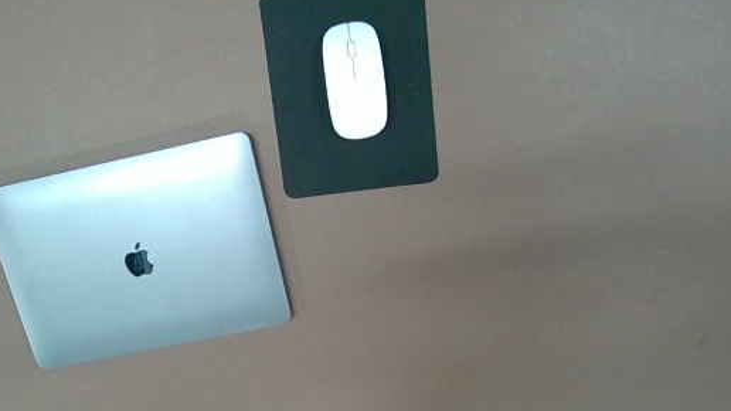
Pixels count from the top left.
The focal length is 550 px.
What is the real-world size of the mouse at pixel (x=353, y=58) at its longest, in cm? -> Roughly 11.3 centimetres at its longest.
